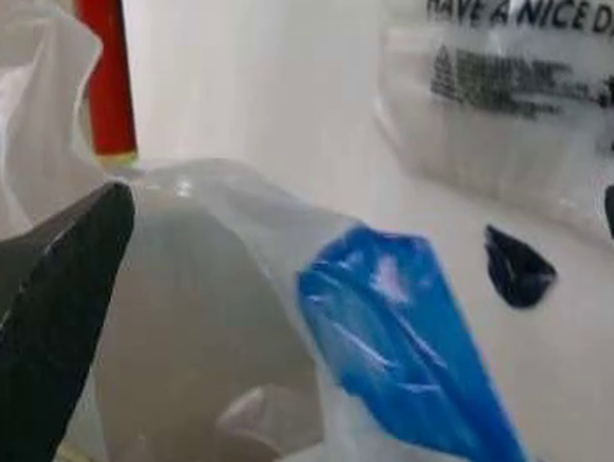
How much distance separates the camera from point (406, 72)? Reply in plain English.
Answer: Around 52 cm.
Please determine how far apart point (516, 169) and point (556, 355) are. Reply in plain English.
Answer: I'd say 12 cm.
Based on this photo, what's the distance between point (502, 225) and point (418, 209)? Reply in plain English.
Answer: Close to 9 cm.
How far is point (502, 225) from where the picture was taken? Reply in plain English.
Answer: It's about 49 cm away.
Between point (572, 162) and point (418, 209), which is at greater depth? Reply in plain English.
Answer: Point (418, 209) is farther.
